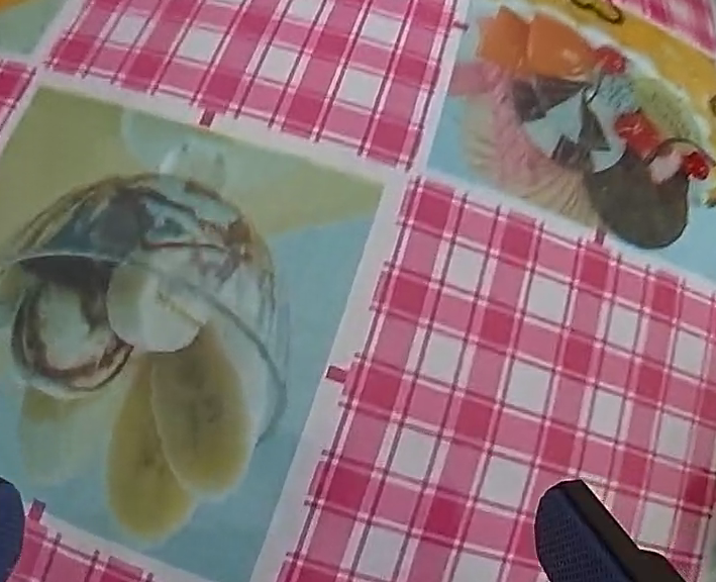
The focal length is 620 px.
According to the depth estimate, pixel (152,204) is 16.3 cm from the camera.
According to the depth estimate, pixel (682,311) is 17.7 cm from the camera.
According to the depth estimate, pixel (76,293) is 15.2 cm from the camera.
